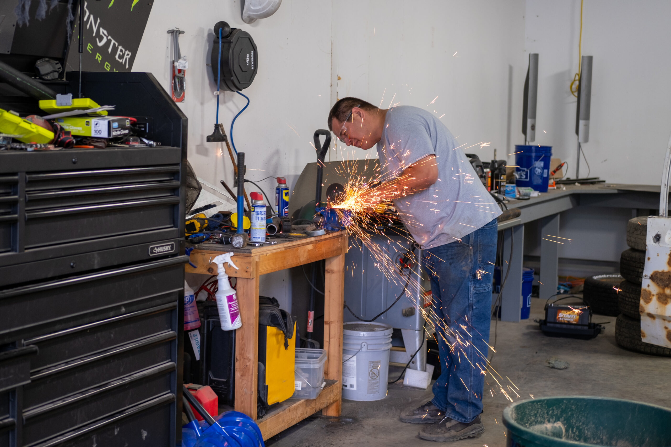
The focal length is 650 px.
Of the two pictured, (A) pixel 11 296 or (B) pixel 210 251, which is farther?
(B) pixel 210 251

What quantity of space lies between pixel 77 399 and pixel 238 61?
5.43 feet

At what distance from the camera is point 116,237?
1.66m

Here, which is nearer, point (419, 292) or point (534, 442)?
point (534, 442)

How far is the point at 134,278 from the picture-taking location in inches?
68.0

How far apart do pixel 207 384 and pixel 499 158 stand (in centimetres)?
443

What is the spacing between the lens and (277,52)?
3.19m

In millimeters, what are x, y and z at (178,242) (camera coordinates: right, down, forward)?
(-447, 53, 1836)

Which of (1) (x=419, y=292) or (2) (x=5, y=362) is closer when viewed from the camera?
(2) (x=5, y=362)

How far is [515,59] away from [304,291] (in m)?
4.00

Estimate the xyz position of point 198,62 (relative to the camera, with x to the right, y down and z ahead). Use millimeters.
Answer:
(-573, -674, 2699)

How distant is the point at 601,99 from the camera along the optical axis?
621cm

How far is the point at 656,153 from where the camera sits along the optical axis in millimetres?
6020

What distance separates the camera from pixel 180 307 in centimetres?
187

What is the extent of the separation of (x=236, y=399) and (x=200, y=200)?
0.79 m

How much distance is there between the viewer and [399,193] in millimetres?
2596

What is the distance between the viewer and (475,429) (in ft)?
8.87

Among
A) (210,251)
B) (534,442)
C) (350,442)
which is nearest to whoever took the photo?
(534,442)

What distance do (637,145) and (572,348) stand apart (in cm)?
290

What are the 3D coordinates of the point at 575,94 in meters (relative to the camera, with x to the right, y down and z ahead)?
(2.36, -1.26, 6.34)

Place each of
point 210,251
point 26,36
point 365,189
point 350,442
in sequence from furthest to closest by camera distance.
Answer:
1. point 365,189
2. point 350,442
3. point 210,251
4. point 26,36

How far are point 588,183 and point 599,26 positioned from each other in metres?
1.53

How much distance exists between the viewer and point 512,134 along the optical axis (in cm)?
641
